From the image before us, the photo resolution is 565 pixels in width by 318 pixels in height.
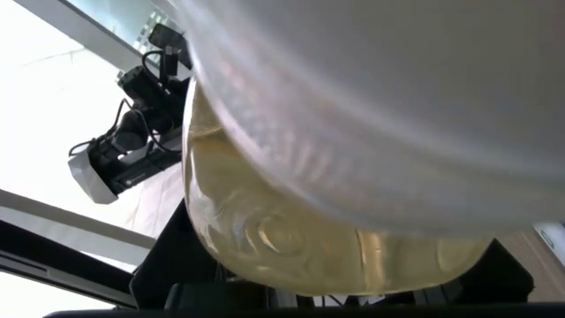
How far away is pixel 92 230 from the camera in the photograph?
3.794ft

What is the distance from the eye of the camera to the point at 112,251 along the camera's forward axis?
1.19 metres

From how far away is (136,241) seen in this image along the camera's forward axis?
130.3 centimetres
